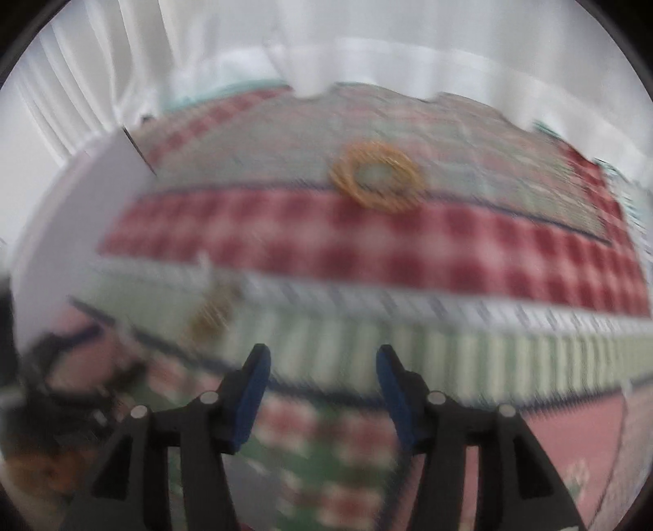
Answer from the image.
Question: Could you estimate how far point x=360, y=368 is from the camera?
(A) 7.5cm
(B) 4.2cm
(C) 2.3cm
(D) 13.5cm
Answer: D

Question: how far past point x=324, y=334 is point x=464, y=128, depth-wise
(A) 7.5cm
(B) 12.2cm
(C) 4.6cm
(D) 2.9cm
Answer: A

Question: How much distance separates the camera from point x=174, y=311?
(A) 5.1cm
(B) 9.4cm
(C) 17.1cm
Answer: C

